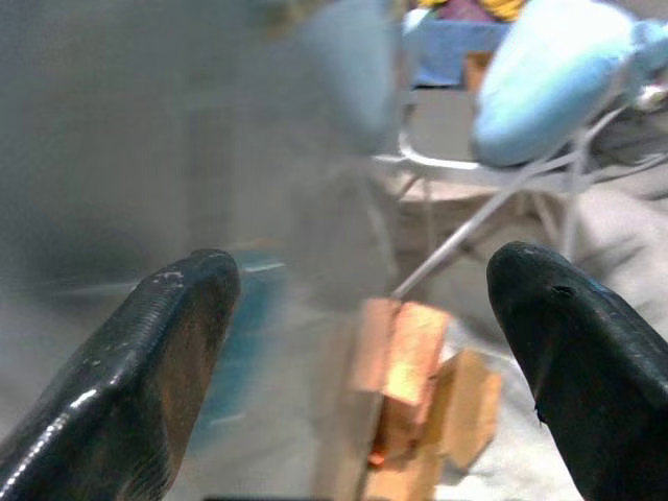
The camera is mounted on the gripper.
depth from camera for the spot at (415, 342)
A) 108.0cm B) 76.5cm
B) 76.5cm
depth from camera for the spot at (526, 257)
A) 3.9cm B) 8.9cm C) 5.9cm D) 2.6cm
B) 8.9cm
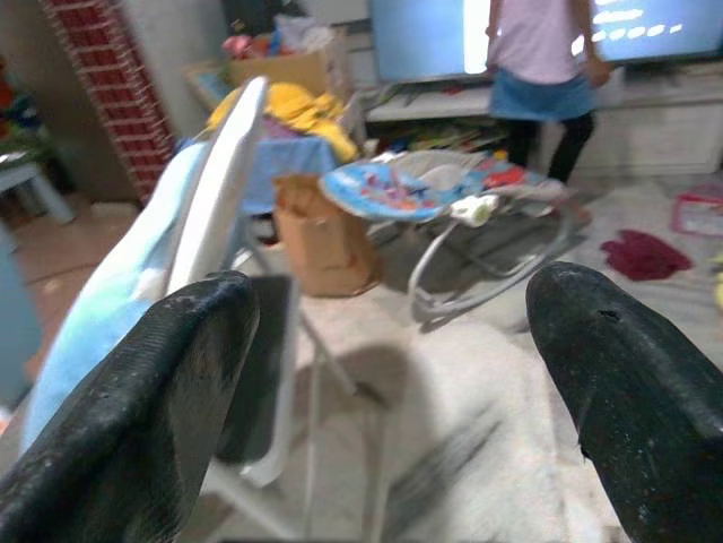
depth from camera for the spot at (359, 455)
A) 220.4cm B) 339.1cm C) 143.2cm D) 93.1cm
D) 93.1cm
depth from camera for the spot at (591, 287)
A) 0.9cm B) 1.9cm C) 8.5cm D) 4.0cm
C) 8.5cm
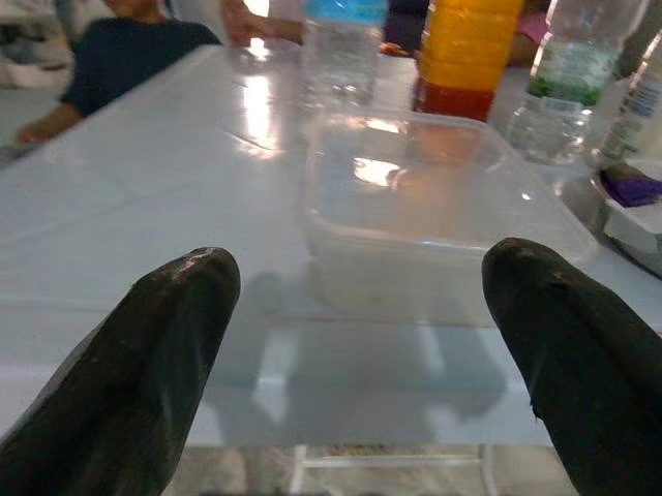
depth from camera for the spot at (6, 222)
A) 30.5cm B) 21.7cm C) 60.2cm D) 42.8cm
B) 21.7cm
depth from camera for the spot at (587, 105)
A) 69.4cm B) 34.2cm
B) 34.2cm
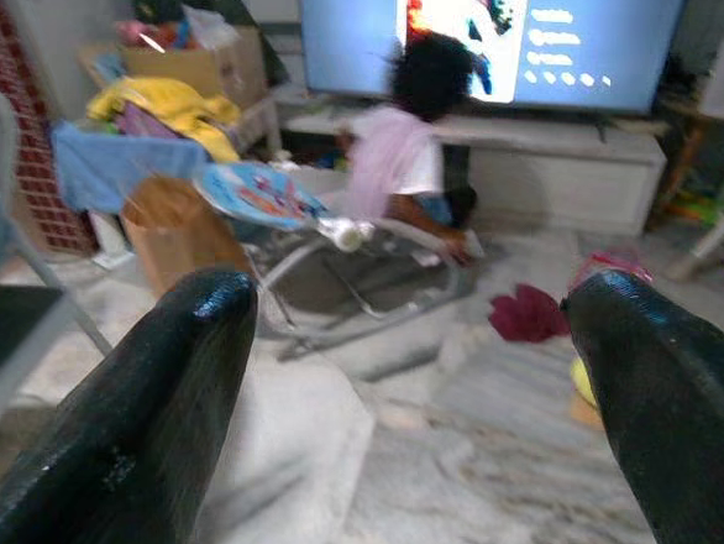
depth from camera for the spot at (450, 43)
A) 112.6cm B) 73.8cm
A) 112.6cm
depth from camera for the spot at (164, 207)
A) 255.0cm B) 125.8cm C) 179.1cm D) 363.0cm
B) 125.8cm
